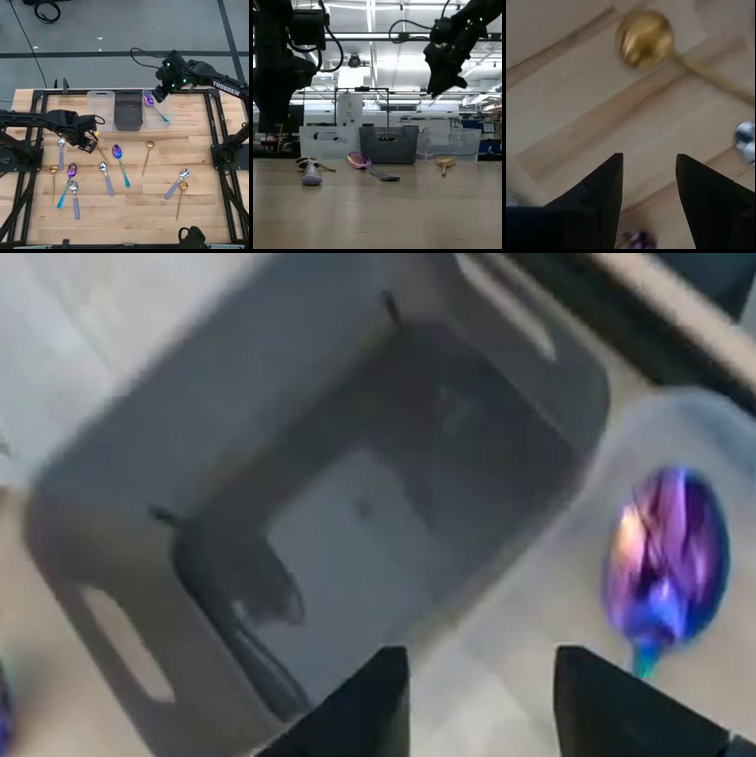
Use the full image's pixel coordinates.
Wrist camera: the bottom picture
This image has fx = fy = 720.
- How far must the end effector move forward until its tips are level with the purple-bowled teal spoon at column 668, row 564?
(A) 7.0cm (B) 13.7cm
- (B) 13.7cm
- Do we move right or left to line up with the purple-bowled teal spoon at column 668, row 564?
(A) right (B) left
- (A) right
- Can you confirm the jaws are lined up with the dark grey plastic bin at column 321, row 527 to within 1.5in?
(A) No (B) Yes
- (A) No
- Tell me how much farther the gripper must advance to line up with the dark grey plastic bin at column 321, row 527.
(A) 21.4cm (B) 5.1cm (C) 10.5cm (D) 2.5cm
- (A) 21.4cm
